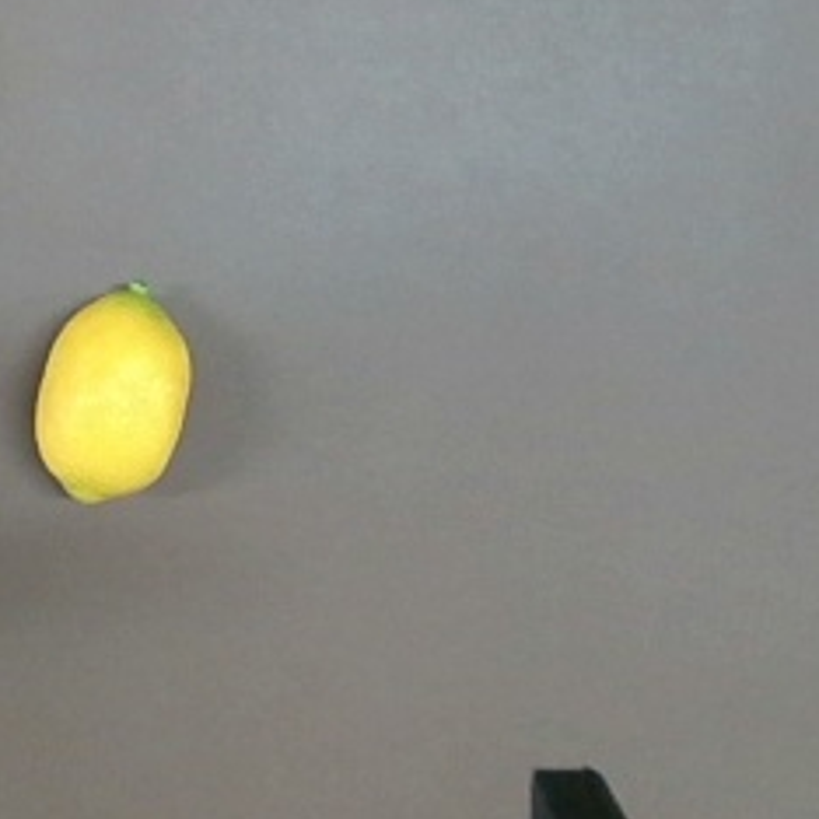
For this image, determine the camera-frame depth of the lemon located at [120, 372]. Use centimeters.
53.4 cm

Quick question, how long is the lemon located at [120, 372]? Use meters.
0.090 m

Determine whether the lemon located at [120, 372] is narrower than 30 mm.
nope

